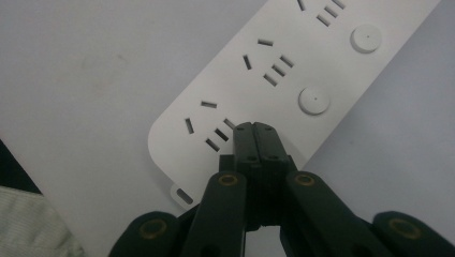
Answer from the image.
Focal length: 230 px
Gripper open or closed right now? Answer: Closed, or very nearly
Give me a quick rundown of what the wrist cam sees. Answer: A white power strip with slotted outlets and round buttons lies diagonally on a plain pale surface. Dark gripper linkages with brass-coloured pivots come in from the bottom edge, with the fingertips over the strip's near end. A bit of off-white fabric and a dark patch show at the lower left.
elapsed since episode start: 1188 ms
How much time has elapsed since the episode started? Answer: 1188 ms have elapsed since the episode started.
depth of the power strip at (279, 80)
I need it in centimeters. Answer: ~11.4 cm
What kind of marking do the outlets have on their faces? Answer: Groups of short dark slots
